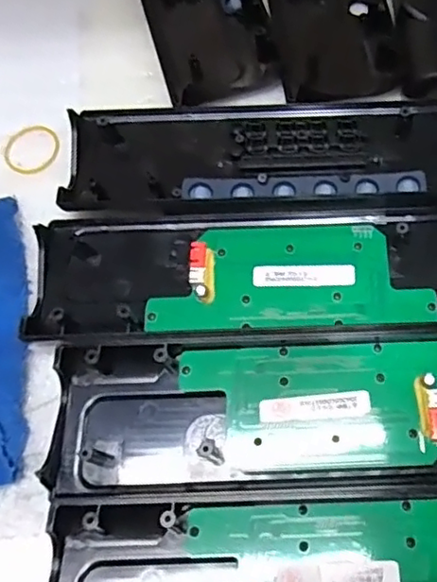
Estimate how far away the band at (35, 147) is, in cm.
33.5
